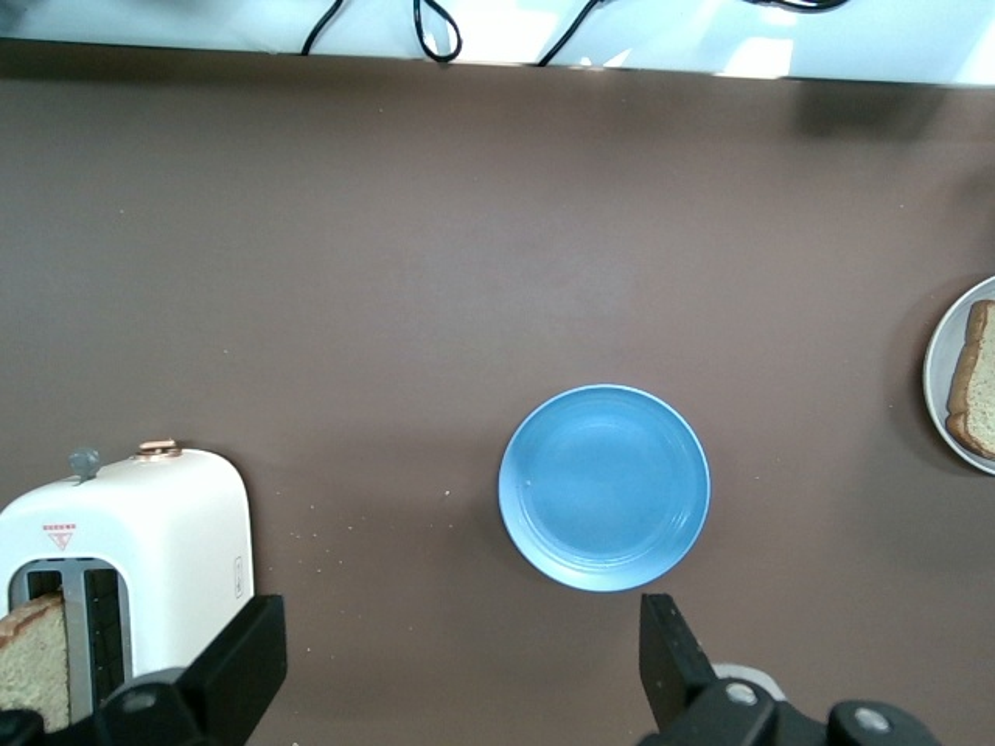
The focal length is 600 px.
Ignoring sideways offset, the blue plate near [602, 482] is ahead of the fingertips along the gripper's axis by 16.3 inches.
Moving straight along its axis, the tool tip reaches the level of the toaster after 10.5 inches.
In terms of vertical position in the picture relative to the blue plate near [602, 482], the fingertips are further down.
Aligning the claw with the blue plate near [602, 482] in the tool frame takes 4.2 inches to the right and 2.9 inches down.
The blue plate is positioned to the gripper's right.
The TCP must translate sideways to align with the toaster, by 9.9 inches to the left.
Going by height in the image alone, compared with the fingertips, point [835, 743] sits lower.
